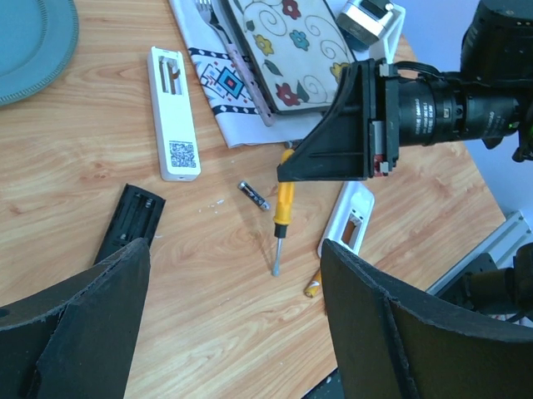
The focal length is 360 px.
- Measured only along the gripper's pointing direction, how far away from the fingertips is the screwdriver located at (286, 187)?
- About 0.152 metres.
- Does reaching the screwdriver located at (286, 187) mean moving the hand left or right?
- Right.
